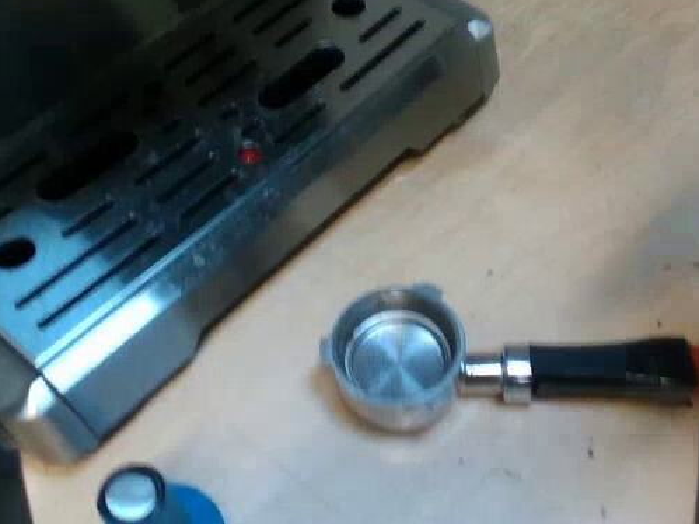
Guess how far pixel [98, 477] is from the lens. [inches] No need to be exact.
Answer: Around 15 in.
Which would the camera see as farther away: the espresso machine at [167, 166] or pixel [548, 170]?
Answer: Pixel [548, 170].
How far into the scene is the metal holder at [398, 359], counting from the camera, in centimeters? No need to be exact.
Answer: 39 cm, roughly.
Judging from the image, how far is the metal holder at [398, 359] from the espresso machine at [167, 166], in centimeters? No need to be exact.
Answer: Roughly 14 cm.
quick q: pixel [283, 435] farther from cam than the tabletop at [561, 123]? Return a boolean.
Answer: False
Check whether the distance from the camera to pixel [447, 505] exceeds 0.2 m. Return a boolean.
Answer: True
